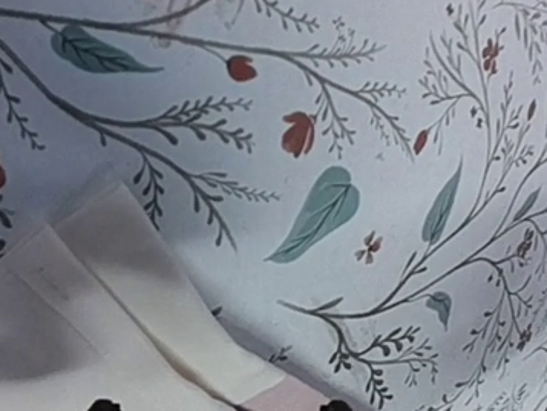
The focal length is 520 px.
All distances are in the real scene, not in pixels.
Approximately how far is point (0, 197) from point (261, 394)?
0.097 metres

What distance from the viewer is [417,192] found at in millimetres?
169

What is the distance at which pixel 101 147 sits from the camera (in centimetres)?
10.1

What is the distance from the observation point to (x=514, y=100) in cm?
19.8

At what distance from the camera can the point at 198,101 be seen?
0.111 meters

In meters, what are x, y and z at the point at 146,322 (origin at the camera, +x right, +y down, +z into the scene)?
(-0.030, 0.028, 0.119)

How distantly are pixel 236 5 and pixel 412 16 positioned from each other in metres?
0.063

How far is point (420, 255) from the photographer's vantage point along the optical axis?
181 millimetres

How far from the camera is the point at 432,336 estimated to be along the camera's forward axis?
205 millimetres

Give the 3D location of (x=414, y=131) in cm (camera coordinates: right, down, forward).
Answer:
(4.5, -2.3, 16.1)

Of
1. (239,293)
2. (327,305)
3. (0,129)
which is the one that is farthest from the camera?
(327,305)

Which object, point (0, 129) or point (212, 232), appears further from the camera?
point (212, 232)

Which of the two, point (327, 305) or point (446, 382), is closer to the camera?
point (327, 305)

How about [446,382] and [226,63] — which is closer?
[226,63]

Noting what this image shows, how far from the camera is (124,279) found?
112mm

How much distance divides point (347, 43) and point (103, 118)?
0.225 ft

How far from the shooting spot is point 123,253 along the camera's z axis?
0.111 m

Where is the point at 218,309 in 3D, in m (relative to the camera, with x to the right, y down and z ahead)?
(-0.014, 0.026, 0.131)

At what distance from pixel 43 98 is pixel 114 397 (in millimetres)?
74

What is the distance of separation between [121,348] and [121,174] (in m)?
0.042

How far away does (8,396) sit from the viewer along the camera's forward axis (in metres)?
0.102

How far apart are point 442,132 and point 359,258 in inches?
2.03

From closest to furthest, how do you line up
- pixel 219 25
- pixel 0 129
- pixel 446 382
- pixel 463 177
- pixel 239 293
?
pixel 0 129, pixel 219 25, pixel 239 293, pixel 463 177, pixel 446 382
